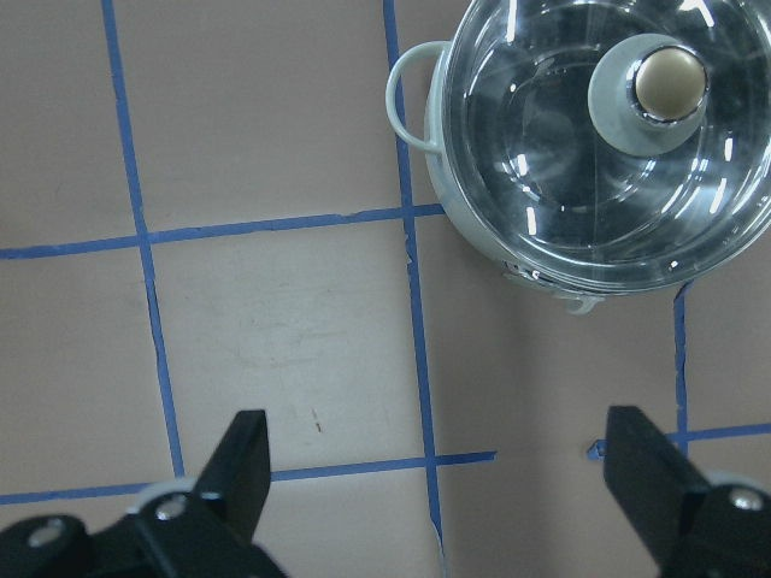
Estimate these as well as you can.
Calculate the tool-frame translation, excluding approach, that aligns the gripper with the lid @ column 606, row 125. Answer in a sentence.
To line the gripper up with the lid @ column 606, row 125 in its own frame, it should move 10.8 centimeters right and 9.5 centimeters up.
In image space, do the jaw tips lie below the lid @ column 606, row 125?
Yes.
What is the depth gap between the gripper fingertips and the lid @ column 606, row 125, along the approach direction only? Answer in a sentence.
In the pointing direction, the distance still to close between the jaws and the lid @ column 606, row 125 is 19.6 centimeters.
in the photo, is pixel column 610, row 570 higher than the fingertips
No.
